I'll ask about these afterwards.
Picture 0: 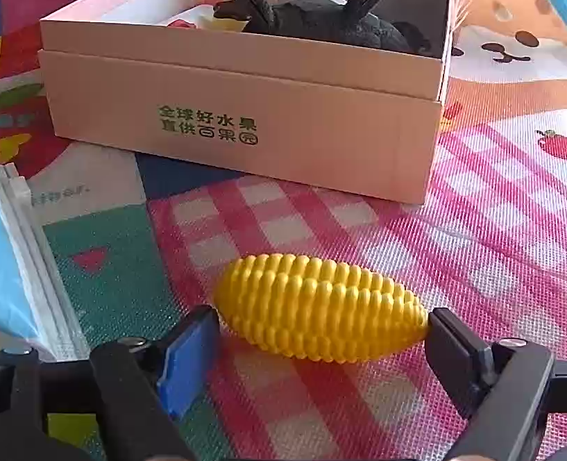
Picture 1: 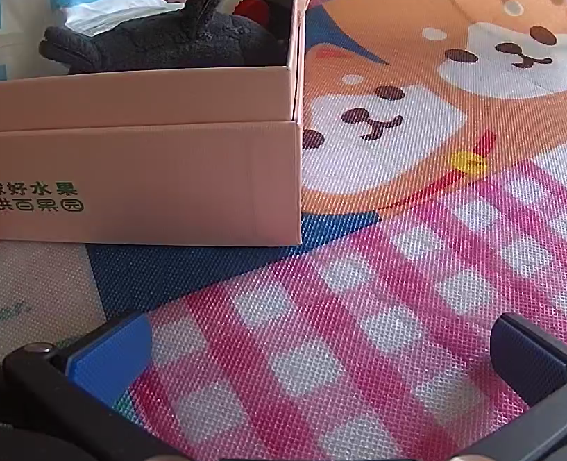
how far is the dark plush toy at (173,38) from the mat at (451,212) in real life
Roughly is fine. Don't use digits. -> Twelve centimetres
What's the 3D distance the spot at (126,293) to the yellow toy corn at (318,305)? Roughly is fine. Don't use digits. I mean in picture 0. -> Eight centimetres
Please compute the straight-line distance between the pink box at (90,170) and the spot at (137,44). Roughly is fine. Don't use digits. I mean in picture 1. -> Four centimetres
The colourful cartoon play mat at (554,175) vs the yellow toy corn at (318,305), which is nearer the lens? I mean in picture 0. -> The yellow toy corn
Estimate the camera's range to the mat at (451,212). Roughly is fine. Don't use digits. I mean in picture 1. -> Twenty centimetres
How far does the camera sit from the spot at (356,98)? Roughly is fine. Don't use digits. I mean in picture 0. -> Twenty centimetres
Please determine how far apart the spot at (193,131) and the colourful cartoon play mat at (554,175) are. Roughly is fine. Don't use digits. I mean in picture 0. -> Eighteen centimetres
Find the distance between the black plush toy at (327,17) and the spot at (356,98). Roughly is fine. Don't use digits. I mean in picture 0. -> Five centimetres
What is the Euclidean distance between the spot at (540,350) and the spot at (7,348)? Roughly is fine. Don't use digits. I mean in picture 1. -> Sixteen centimetres
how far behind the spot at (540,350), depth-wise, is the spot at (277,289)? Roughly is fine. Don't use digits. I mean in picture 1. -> Seven centimetres
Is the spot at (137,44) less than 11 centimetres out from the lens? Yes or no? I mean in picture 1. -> No
